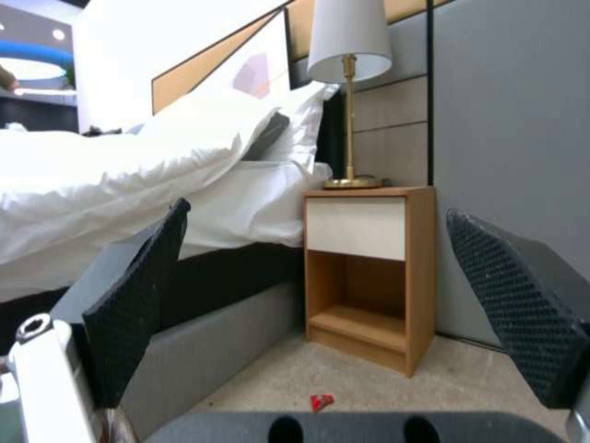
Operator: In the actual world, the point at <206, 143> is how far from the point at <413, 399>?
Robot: about 0.762 m
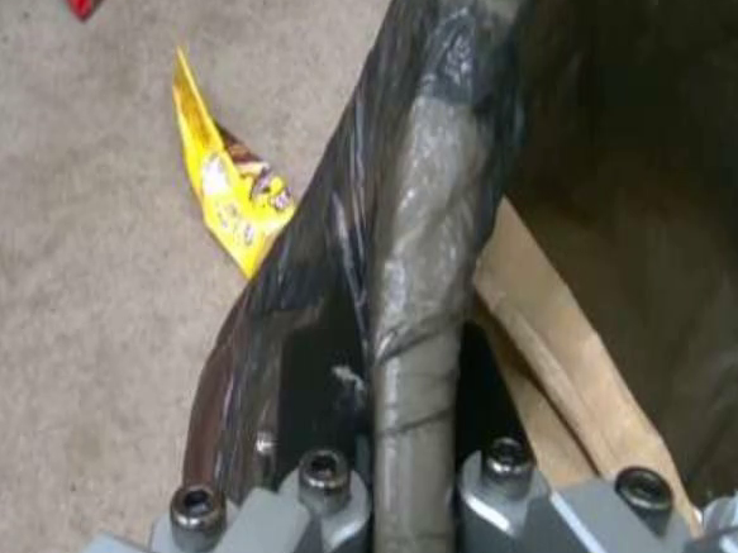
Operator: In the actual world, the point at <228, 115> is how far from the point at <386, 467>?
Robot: about 0.553 m
